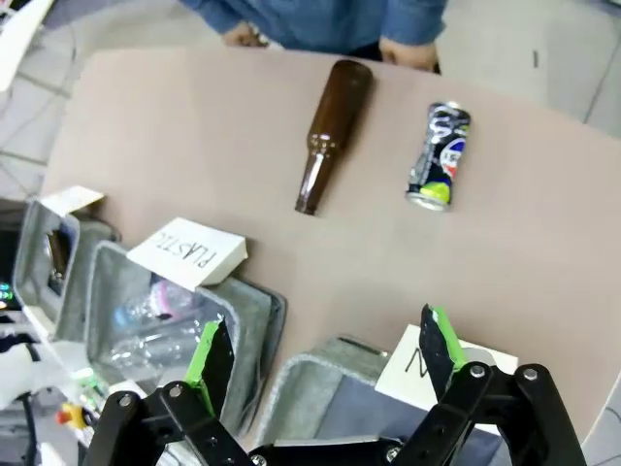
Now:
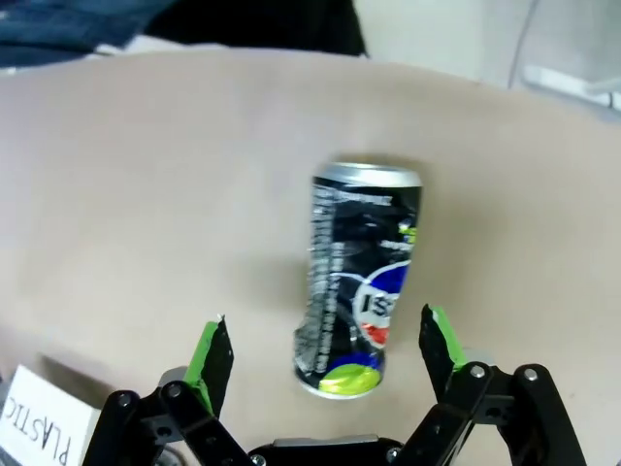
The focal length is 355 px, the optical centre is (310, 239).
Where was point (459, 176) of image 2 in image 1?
[490, 129]
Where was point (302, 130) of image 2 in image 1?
[423, 102]
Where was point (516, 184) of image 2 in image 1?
[517, 136]
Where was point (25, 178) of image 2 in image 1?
[244, 103]
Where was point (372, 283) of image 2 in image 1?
[449, 148]
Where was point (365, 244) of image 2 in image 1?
[447, 129]
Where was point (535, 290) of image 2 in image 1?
[530, 189]
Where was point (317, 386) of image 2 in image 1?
[419, 192]
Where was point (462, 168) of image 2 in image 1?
[492, 126]
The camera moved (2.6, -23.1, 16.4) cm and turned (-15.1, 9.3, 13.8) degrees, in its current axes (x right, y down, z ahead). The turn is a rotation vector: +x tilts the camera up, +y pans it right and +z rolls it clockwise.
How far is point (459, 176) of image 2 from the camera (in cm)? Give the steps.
Same point in image 1: (490, 129)
Lens distortion: too large to triangulate
Depth by eye ≈ 17.8 cm
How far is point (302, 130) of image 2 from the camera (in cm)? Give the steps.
Same point in image 1: (423, 102)
Lens distortion: too large to triangulate
Depth by eye ≈ 19.1 cm
